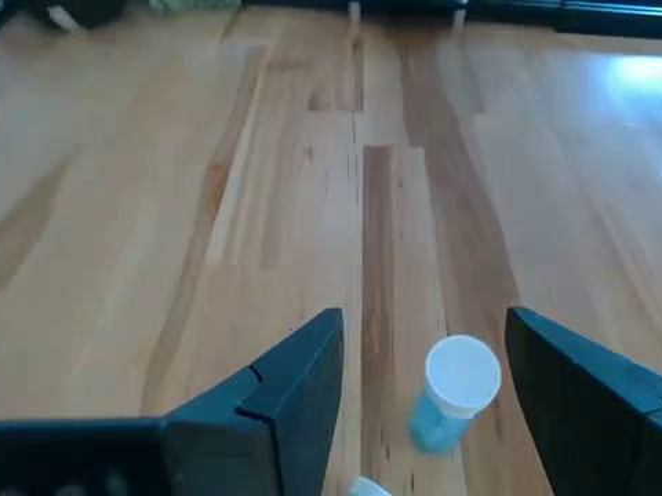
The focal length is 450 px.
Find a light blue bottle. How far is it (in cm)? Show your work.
Location: (461, 385)
Edges: (424, 387), (485, 404)
Apparent span = √((485 - 424)² + (404 - 387)²) = 63 px
Actual span ≈ 2.1 cm
Distance from the camera = focal length · actual span / apparent span = 450 · 2.1 / 63 = 15.0 cm
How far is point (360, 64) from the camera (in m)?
0.393
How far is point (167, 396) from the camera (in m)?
0.198
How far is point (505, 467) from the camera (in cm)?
19.1
